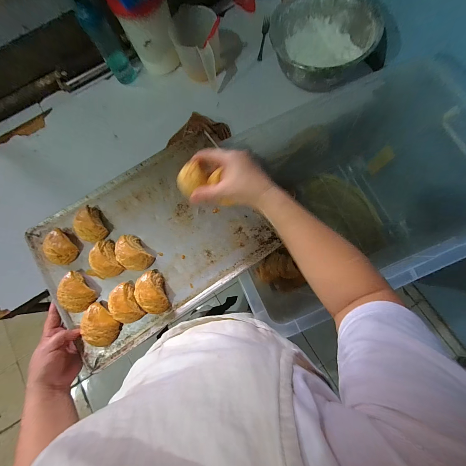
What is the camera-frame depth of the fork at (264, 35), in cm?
81.3
